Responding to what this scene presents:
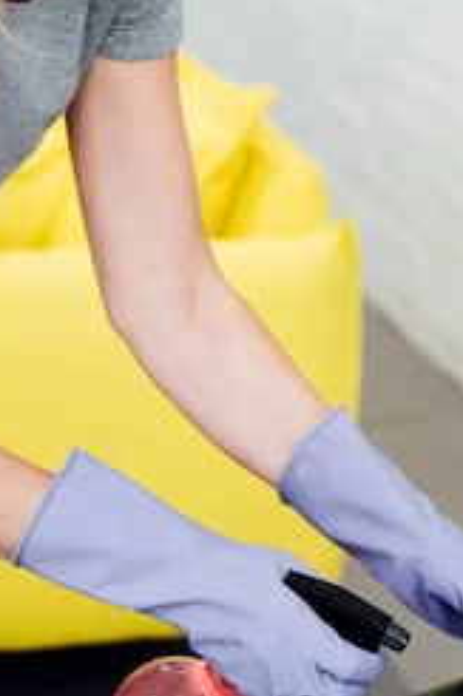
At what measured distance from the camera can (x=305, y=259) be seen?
8.31 feet

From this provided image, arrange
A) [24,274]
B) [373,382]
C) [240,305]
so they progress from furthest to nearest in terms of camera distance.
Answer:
[373,382], [24,274], [240,305]

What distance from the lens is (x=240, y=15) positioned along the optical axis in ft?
16.6

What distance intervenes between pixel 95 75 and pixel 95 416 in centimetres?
92

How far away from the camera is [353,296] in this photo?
8.53ft

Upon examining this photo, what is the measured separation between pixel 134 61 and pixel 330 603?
1.40 feet

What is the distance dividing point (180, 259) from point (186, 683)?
14.1 inches

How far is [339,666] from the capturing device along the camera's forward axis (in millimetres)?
1384

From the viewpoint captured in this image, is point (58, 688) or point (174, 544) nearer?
point (174, 544)

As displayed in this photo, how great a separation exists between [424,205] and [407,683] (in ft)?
4.61

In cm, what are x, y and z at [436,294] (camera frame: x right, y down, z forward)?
(36, -10, 396)

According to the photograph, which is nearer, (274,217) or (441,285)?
(274,217)

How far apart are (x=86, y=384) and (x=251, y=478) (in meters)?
0.22

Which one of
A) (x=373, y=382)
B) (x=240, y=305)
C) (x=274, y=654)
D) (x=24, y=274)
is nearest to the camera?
(x=274, y=654)

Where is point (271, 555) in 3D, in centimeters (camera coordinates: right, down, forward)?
(3, 13, 144)

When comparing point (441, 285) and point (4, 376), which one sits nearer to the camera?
point (4, 376)

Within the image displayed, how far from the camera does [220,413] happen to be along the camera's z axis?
1.65m

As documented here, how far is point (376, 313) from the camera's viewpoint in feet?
13.8

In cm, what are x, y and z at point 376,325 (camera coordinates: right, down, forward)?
(27, -4, 416)

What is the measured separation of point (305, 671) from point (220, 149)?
1.35m

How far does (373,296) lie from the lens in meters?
4.28

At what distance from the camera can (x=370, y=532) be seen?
62.0 inches

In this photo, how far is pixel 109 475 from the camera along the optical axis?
140 cm
